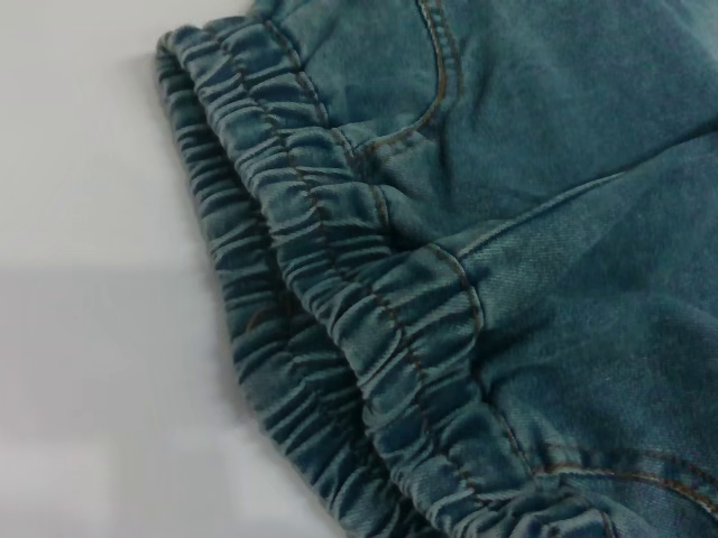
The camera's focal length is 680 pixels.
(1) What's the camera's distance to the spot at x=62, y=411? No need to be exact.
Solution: 20cm
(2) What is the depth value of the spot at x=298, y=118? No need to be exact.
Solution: 24cm
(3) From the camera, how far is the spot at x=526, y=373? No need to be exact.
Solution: 23cm
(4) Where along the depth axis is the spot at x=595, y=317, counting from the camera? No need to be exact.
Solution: 24cm
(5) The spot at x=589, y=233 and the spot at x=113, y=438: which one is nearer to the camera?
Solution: the spot at x=113, y=438
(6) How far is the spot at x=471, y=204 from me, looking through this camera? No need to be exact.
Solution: 25cm
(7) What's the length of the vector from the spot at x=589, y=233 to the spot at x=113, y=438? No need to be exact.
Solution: 18cm
